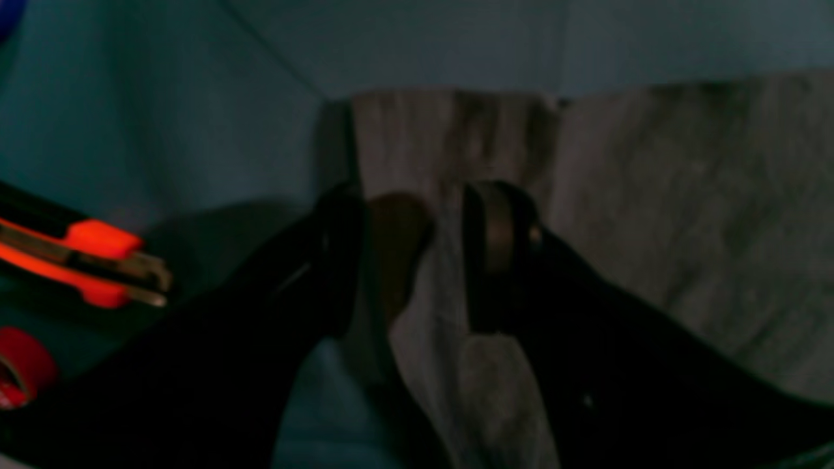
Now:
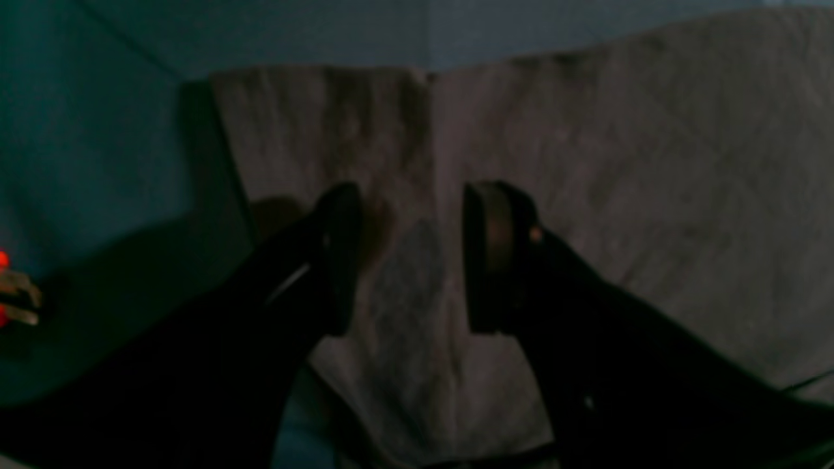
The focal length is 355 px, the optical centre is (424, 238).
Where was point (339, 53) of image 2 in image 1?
[471, 75]
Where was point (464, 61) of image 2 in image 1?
[597, 87]
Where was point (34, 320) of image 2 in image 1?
[160, 302]
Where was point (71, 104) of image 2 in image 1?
[228, 113]
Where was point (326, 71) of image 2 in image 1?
[455, 94]
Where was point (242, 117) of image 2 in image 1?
[372, 132]
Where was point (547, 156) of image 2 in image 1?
[679, 190]
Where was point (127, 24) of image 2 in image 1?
[285, 45]
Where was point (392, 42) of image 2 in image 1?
[525, 66]
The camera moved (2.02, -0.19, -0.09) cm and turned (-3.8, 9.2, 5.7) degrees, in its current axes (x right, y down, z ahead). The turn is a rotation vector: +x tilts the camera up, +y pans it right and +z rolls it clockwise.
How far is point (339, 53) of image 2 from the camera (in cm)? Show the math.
Match in image 1: (471, 75)
Lens distortion: small
Corrected for the turn = (471, 75) rotated by (3.8, -9.2, -5.7) degrees = (396, 45)
Parallax in x = 396 - 339 = 57 px
Pixels from centre = 396 - 424 = -28 px
Depth = (focal length * move right - pixels from centre * move ahead) / parallax = (355 * 2.02 - (-28) * (-0.09)) / 57 = (717.1 - 2.52) / 57 = 714.58 / 57 = 12.5 cm
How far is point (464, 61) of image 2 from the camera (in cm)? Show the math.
Match in image 1: (597, 87)
Lens distortion: small
Corrected for the turn = (597, 87) rotated by (3.8, -9.2, -5.7) degrees = (519, 55)
Parallax in x = 519 - 464 = 55 px
Pixels from centre = 519 - 424 = 95 px
Depth = (focal length * move right - pixels from centre * move ahead) / parallax = (355 * 2.02 - 95 * (-0.09)) / 55 = (717.1 - (-8.55)) / 55 = 725.65 / 55 = 13.2 cm
